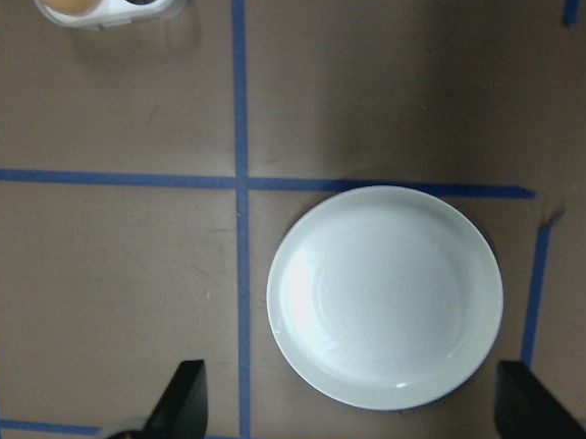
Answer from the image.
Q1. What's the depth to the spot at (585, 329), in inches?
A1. 14.0 in

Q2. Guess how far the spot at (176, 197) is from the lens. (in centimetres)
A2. 36.7 cm

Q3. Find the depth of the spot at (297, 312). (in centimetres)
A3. 37.4 cm

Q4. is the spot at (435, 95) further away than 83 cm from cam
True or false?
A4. False

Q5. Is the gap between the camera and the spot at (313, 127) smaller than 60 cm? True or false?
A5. True

